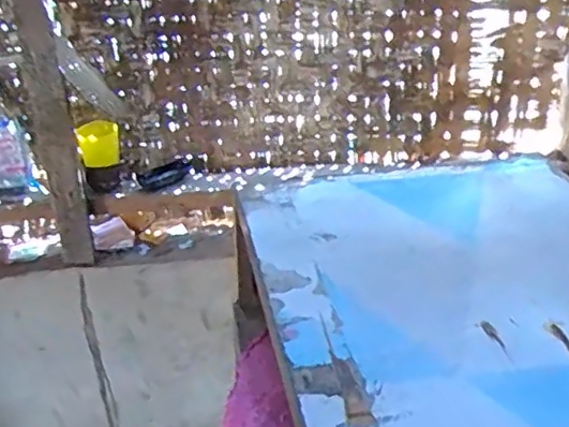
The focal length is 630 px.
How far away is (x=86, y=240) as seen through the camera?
1.157m

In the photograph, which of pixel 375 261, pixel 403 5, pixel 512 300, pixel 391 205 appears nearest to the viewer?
pixel 512 300

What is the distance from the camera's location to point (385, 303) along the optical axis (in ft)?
2.503

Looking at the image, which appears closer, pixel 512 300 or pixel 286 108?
pixel 512 300

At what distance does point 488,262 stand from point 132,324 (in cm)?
73.1

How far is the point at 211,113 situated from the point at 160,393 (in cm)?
60.9

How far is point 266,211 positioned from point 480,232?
0.305 metres

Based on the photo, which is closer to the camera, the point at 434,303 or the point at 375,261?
the point at 434,303

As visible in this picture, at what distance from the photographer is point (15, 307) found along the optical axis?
1208 mm

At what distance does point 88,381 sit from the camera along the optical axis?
1.330 meters

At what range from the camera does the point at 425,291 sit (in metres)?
0.788

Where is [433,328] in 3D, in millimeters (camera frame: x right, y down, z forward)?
(164, 128, 721)

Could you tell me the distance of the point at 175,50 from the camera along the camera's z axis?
1.195 meters

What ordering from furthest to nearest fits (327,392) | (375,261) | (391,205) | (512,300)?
(391,205) > (375,261) > (512,300) > (327,392)

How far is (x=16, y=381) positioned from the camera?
1304 millimetres

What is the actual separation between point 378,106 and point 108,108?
55.2 centimetres

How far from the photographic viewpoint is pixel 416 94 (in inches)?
51.41

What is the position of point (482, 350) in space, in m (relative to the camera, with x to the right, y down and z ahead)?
(0.209, 0.145, 0.692)

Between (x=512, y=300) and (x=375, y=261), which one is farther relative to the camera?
(x=375, y=261)

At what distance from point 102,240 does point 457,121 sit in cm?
76.6

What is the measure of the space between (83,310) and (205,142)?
1.365 feet

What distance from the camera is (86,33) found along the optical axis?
1.156 meters

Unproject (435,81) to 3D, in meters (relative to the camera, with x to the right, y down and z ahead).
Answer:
(0.301, -0.265, 1.294)
